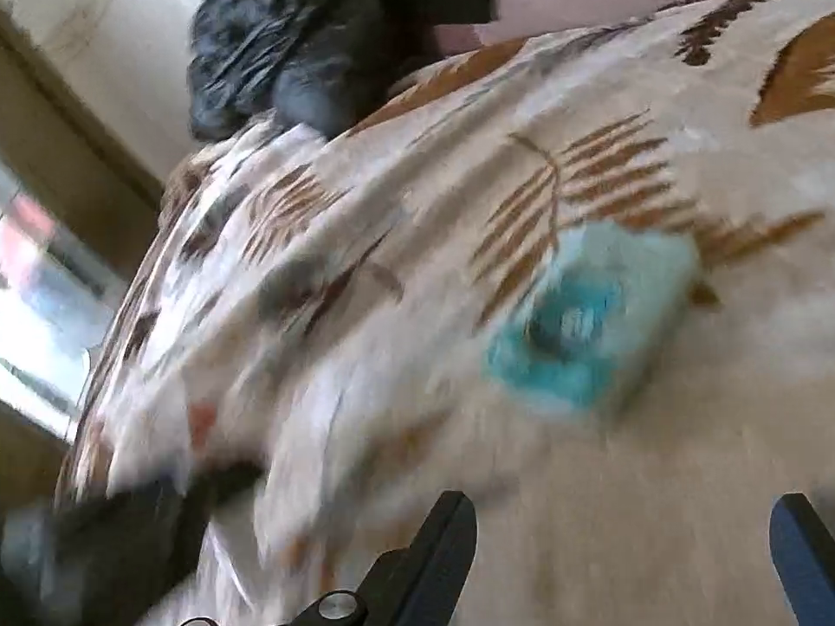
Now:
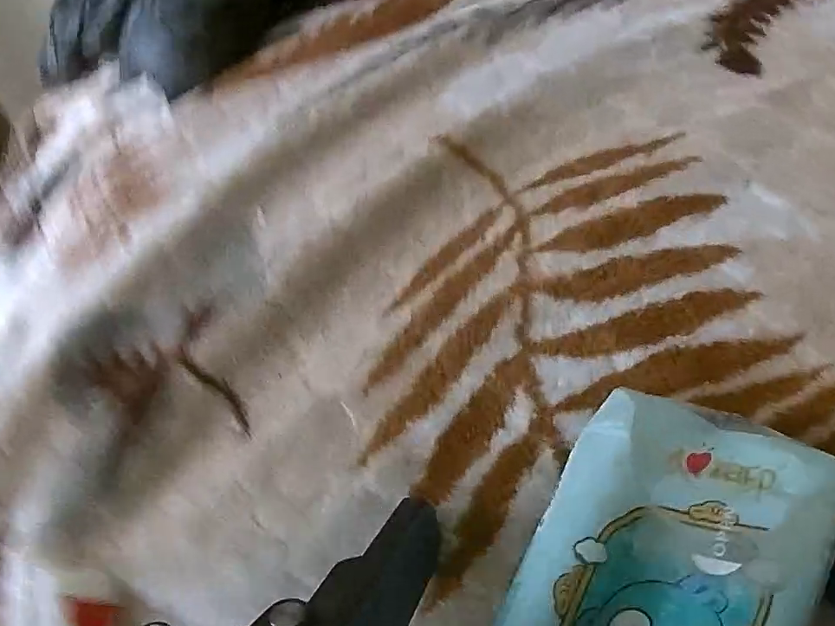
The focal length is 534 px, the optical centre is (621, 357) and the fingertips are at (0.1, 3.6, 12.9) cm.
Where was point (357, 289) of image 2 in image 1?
[466, 218]
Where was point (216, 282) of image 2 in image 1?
[380, 231]
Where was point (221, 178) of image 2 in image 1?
[378, 177]
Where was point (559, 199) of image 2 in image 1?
[577, 156]
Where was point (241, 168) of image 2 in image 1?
[390, 169]
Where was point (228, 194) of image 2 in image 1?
[384, 183]
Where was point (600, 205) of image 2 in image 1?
[598, 155]
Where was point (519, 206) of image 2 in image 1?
[556, 163]
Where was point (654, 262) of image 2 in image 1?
[622, 177]
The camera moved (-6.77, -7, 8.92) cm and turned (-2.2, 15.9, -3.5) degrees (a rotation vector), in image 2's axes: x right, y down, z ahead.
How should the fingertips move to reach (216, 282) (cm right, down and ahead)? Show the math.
Match in image 1: (380, 231)
Lens distortion: too large to triangulate
Depth by eye ≈ 15.3 cm
Right of the camera ≈ -14.9 cm
Down from the camera ≈ -2.8 cm
Offset = (right, down, depth) − fingertips = (-14.9, -2.8, 15.3) − (0.1, 3.6, 12.9) = (-15.0, -6.4, 2.4) cm
Is that point where the fingertips would close? no
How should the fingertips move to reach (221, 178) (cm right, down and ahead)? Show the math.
Match in image 1: (378, 177)
Lens distortion: large, but it mostly cancels out here
With the camera's turn undone = (378, 177) rotated by (2.2, -15.9, 3.5) degrees = (177, 94)
Disparity in y = 94 − 178 = -84 px
Pixels from centre = 94 − 357 = -263 px
Depth = (focal length × move down − pixels from centre × move ahead) / disparity = (534 × (-7) − (-263) × 8.92) / (-84) = (-3738 − (-2345.96)) / (-84) = -1392.04 / (-84) = 16.6 cm
Right of the camera ≈ -16.6 cm
Down from the camera ≈ -7.4 cm
Offset = (right, down, depth) − fingertips = (-16.6, -7.4, 16.6) − (0.1, 3.6, 12.9) = (-16.7, -11.0, 3.7) cm
Is that point where the fingertips would close? no
